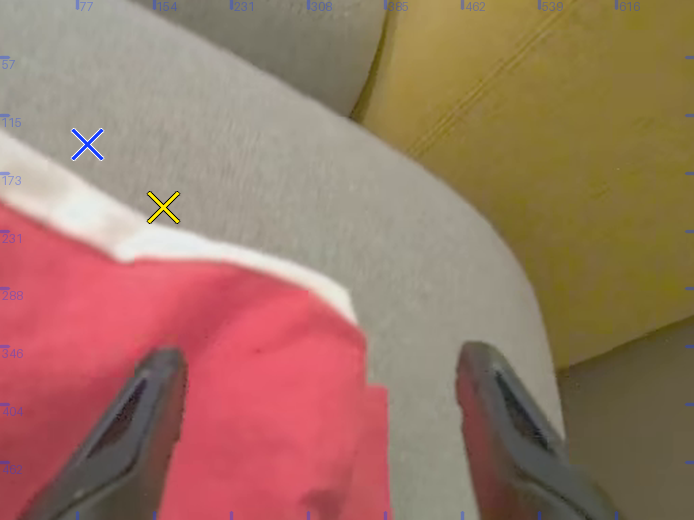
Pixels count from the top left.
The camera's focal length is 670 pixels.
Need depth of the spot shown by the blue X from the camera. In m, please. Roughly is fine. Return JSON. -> {"result_m": 0.23}
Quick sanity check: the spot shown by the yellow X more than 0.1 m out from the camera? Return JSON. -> {"result": true}
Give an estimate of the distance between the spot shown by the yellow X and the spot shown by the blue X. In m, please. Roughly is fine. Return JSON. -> {"result_m": 0.03}
